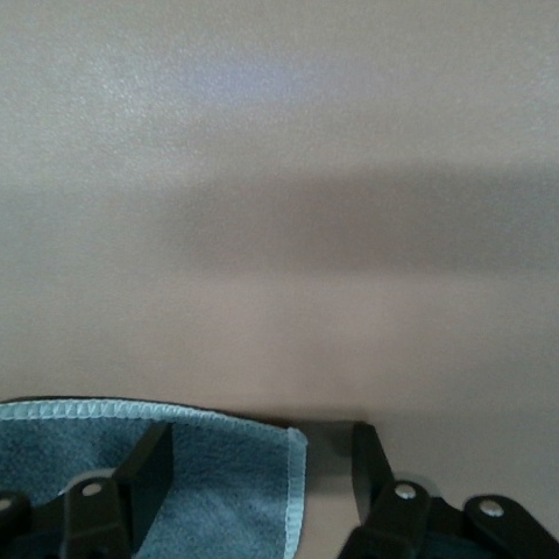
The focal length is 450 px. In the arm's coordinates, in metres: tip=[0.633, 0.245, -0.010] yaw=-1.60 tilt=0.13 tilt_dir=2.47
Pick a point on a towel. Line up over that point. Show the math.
Towel: at (37, 454)
Spot straight below the gripper: (265, 445)
Offset right in the picture ≈ -0.073 m
Offset up in the picture ≈ 0.007 m
Picture right, in the arm's axes = (cos(yaw), sin(yaw)) = (cos(-1.60), sin(-1.60)) = (-0.029, -1.000)
Picture up, in the arm's axes = (-sin(yaw), cos(yaw)) = (1.000, -0.029)
Move = offset right × picture right + offset up × picture up = -0.073 × (-0.029, -1.000) + 0.007 × (1.000, -0.029) = (0.009, 0.073) m
New position = tip + move = (0.633, 0.245) + (0.009, 0.073) = (0.642, 0.318) m
Distance to move = √(0.009² + 0.073²) = 0.074 m
Lined up before moving (within 0.02 m)? 0.074 ≥ 0.02, so no
